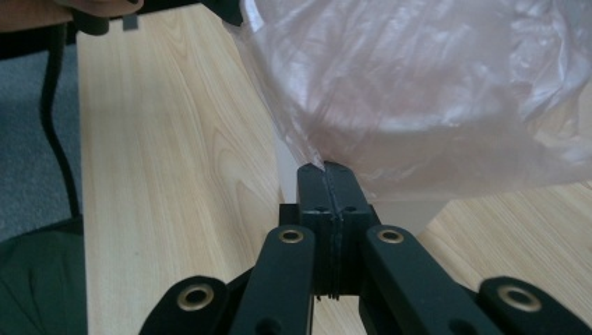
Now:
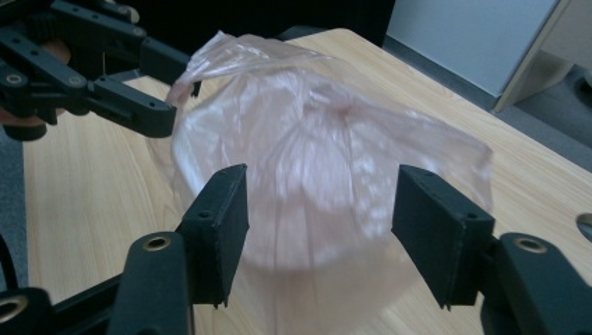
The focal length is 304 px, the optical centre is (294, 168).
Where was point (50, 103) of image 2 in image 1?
moved
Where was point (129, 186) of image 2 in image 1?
[179, 108]
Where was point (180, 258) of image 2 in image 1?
on the gripper
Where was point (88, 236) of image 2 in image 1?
[138, 152]
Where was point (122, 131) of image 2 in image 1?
[173, 56]
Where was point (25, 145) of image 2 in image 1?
[80, 64]
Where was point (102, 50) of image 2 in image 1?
out of view
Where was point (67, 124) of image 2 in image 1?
[120, 47]
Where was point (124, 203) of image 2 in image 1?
[174, 123]
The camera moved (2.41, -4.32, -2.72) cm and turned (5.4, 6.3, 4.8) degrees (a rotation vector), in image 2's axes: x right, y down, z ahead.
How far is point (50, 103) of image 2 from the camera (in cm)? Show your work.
Same point in image 1: it moved, so can't triangulate
Estimated depth ≈ 14.7 cm
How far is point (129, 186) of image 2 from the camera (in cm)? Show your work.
Same point in image 1: (179, 108)
Lens distortion: small
With the camera's turn undone = (179, 108) rotated by (-5.4, -6.3, -4.8) degrees = (137, 147)
Shift in y = 147 - 186 = -39 px
Pixels from centre = 147 - 168 = -21 px
Depth = (focal length × move down - pixels from centre × move ahead) / shift = (304 × (-4.32) - (-21) × (-2.72)) / (-39) = (-1313.28 - 57.12) / (-39) = -1370.4 / (-39) = 35.1 cm
